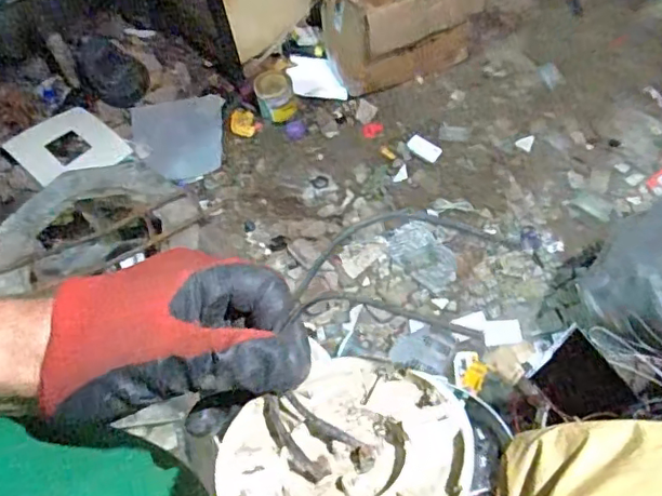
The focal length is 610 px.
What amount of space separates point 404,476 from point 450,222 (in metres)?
1.32

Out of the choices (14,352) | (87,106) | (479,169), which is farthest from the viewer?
(87,106)

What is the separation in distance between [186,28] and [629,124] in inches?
49.63

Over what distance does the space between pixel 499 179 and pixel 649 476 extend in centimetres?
101.2

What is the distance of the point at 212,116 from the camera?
1.75 metres

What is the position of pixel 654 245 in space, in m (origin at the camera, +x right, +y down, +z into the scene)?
(0.542, -0.005, 1.026)

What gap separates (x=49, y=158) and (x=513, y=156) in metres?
1.26

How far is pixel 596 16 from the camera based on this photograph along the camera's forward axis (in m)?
1.88

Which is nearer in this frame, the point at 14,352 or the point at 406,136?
the point at 14,352

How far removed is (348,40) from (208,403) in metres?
1.46

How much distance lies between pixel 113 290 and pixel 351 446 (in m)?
0.13

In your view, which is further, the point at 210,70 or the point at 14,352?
the point at 210,70

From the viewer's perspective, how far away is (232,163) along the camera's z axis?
1.68m

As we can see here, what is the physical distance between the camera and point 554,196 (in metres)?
1.54

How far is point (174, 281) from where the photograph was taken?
0.29 meters

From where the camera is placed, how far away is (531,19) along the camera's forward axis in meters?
1.88

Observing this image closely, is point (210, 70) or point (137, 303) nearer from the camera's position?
point (137, 303)

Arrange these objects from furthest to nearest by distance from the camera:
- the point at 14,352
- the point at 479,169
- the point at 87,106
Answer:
1. the point at 87,106
2. the point at 479,169
3. the point at 14,352

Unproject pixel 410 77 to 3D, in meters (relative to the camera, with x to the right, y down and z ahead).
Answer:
(0.238, -0.513, 1.813)

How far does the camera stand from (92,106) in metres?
1.76

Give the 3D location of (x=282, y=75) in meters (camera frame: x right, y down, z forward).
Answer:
(-0.133, -0.481, 1.679)

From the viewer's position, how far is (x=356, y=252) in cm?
151.6

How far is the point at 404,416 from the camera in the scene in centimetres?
27.6
